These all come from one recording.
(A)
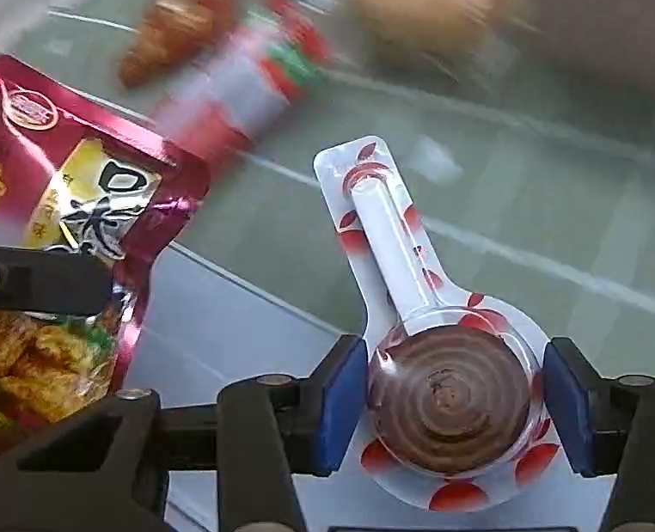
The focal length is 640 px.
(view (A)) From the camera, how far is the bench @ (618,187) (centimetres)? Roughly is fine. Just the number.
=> 20
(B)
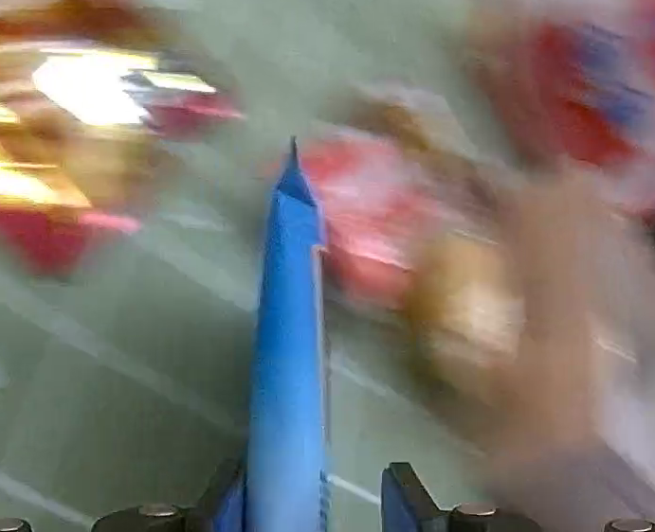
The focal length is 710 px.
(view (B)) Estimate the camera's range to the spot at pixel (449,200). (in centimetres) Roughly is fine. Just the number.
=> 37
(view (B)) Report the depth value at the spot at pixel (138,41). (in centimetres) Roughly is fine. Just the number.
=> 26
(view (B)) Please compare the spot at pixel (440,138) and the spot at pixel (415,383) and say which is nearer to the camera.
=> spot at pixel (415,383)
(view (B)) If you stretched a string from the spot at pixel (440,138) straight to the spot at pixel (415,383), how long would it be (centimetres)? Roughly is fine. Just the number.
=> 19
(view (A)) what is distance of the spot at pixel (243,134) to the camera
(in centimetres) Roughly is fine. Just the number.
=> 28
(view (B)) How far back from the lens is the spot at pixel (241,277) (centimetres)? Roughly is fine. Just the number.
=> 26
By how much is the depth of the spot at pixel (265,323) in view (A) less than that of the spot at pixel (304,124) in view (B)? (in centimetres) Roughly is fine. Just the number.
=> 9
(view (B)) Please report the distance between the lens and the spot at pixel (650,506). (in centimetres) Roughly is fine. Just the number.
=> 30
